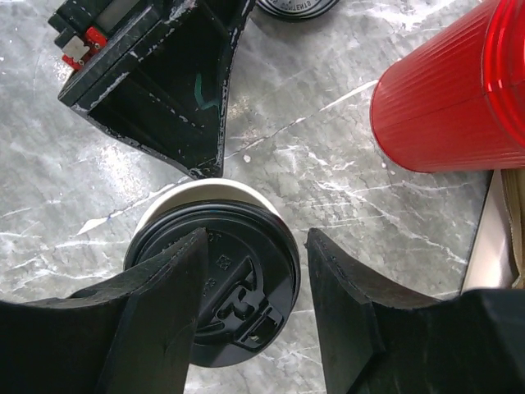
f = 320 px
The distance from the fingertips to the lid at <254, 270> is 2 cm.
